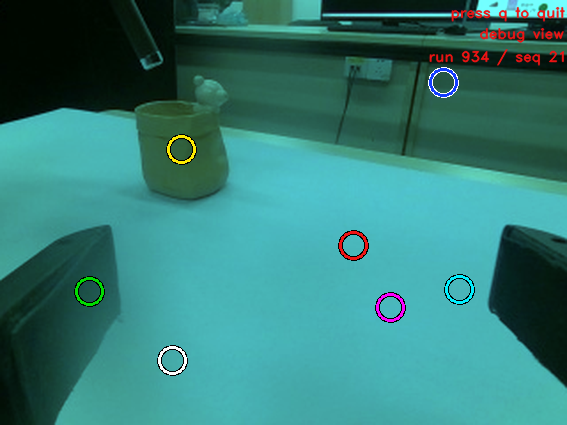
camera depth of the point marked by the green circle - 7.6 cm
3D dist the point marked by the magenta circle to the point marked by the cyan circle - 5.3 cm
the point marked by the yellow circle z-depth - 33.6 cm
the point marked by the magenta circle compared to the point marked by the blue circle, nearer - The point marked by the magenta circle
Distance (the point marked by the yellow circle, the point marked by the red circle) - 16.8 cm
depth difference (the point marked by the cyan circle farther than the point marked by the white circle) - 5.7 cm
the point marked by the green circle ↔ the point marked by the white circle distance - 13.8 cm
